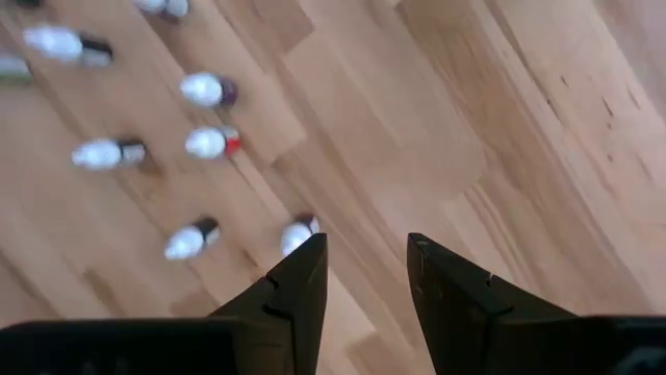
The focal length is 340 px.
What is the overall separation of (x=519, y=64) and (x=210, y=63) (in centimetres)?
19.5

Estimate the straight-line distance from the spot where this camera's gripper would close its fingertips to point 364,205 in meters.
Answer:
0.121

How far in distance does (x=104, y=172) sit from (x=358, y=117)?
7.60 inches

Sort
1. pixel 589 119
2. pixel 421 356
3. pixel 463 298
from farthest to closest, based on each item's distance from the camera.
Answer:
pixel 421 356
pixel 589 119
pixel 463 298

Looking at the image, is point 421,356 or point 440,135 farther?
point 421,356

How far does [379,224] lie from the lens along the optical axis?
230mm

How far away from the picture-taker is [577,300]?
22.3 centimetres

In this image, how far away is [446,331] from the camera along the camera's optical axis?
75 mm

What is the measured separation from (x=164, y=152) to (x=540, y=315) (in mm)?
246

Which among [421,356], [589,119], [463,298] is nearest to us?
[463,298]

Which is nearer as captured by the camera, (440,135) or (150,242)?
(440,135)

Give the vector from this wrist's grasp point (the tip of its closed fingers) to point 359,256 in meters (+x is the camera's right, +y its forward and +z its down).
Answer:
(0.006, 0.128, 0.029)

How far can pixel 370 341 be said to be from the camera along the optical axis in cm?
24.9

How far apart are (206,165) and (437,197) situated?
0.161m

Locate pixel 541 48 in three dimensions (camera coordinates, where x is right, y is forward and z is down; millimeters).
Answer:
(121, 196, -83)

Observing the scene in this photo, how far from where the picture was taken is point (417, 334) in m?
0.243

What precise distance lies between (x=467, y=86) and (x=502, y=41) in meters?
0.032

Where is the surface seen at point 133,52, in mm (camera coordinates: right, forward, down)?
(-138, 228, -93)

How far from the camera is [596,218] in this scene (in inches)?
8.31

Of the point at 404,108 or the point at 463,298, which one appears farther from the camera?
the point at 404,108

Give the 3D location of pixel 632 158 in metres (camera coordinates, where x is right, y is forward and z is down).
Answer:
(0.180, 0.202, -0.018)

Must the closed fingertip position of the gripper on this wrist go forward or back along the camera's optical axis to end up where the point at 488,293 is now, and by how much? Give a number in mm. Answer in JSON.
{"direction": "back", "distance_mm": 44}

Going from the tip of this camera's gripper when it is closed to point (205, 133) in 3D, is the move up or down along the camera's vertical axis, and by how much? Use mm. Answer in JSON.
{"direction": "up", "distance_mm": 50}

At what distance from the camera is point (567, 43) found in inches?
7.64

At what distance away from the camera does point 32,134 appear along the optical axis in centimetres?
25.1

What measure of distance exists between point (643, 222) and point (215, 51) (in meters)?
0.294

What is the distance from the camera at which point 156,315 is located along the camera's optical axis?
27.0cm
